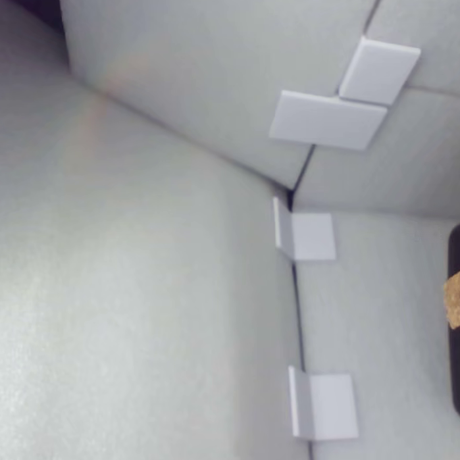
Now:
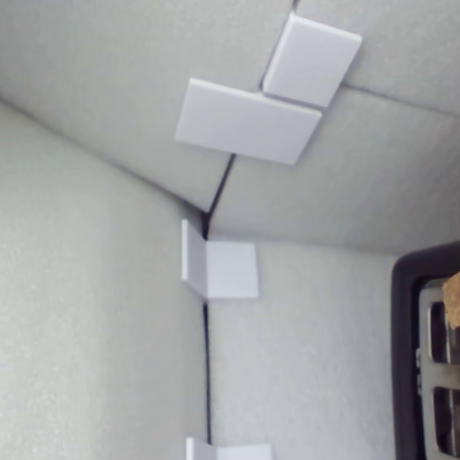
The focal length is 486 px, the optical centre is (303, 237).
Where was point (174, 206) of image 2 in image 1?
[266, 186]
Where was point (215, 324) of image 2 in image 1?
[302, 282]
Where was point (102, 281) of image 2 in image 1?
[223, 251]
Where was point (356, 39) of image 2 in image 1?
[415, 52]
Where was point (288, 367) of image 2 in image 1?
[362, 315]
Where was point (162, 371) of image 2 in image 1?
[268, 317]
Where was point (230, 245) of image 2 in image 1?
[311, 216]
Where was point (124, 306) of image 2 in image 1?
[239, 269]
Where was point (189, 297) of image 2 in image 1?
[282, 261]
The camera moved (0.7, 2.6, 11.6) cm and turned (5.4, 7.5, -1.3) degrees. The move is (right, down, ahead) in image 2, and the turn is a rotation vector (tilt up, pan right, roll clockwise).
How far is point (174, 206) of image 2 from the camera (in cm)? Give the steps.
Same point in image 1: (266, 186)
Lens distortion: small
Corrected for the turn = (266, 186) rotated by (-5.4, -7.5, 1.3) degrees = (202, 230)
Parallax in x = 202 − 174 = 28 px
Pixels from centre = 202 − 303 = -101 px
Depth = (focal length × move right − pixels from centre × move ahead) ÷ parallax = (486 × 0.7 − (-101) × 11.6) ÷ 28 = (340.2 − (-1171.6)) ÷ 28 = 1511.8 ÷ 28 = 54.0 cm
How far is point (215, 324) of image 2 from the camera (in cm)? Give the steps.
Same point in image 1: (302, 282)
Lens distortion: small
Corrected for the turn = (302, 282) rotated by (-5.4, -7.5, 1.3) degrees = (236, 329)
Parallax in x = 236 − 215 = 21 px
Pixels from centre = 236 − 303 = -67 px
Depth = (focal length × move right − pixels from centre × move ahead) ÷ parallax = (486 × 0.7 − (-67) × 11.6) ÷ 21 = (340.2 − (-777.2)) ÷ 21 = 1117.4 ÷ 21 = 53.2 cm
